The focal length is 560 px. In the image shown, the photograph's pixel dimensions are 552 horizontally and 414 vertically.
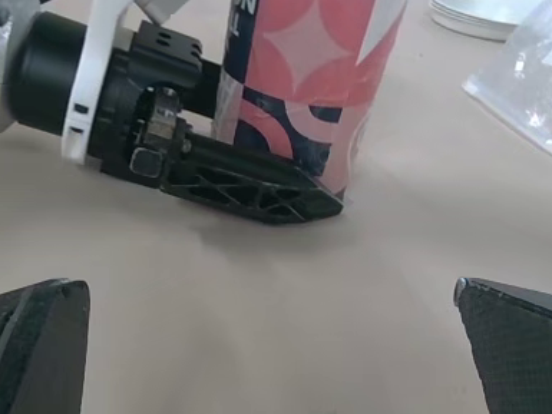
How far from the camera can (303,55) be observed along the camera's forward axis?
8.63 inches

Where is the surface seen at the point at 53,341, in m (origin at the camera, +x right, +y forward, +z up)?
(-0.031, 0.074, -0.019)

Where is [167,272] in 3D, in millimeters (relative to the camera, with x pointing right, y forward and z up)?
(-39, 200, -24)

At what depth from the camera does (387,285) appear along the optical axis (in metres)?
0.22

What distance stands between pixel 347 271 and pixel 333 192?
47 millimetres

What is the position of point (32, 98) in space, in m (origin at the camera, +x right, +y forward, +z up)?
(-0.099, 0.223, 0.045)

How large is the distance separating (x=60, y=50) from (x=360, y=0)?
0.383 ft

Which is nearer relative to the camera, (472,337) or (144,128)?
(472,337)

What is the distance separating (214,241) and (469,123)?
0.25 metres

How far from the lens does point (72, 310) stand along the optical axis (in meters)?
0.09

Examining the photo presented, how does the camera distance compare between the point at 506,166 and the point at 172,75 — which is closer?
the point at 172,75

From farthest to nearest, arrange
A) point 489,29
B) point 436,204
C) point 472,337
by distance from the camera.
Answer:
point 489,29 → point 436,204 → point 472,337

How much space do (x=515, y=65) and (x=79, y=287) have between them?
1.385 feet

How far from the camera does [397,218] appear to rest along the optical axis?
271 millimetres

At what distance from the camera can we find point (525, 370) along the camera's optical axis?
0.08m

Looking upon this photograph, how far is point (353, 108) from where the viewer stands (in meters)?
0.24

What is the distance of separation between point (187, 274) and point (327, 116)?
0.285ft

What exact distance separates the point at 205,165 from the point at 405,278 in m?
0.09

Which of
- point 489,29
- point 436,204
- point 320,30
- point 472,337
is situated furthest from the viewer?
point 489,29

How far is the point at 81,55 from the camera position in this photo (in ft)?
0.73

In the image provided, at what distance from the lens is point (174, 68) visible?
226 millimetres

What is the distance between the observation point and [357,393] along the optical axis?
17.2cm
